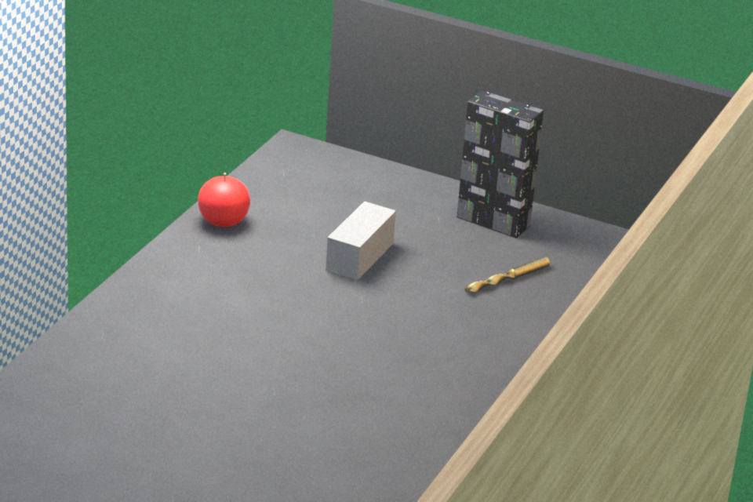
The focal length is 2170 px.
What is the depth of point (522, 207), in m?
2.71
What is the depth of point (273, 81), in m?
5.10
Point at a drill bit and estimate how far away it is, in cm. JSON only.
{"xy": [510, 274], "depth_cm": 263.5}
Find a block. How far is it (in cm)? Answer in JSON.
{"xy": [360, 240], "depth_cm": 260.7}
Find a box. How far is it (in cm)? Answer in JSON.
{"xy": [499, 163], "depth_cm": 269.1}
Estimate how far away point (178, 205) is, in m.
4.57
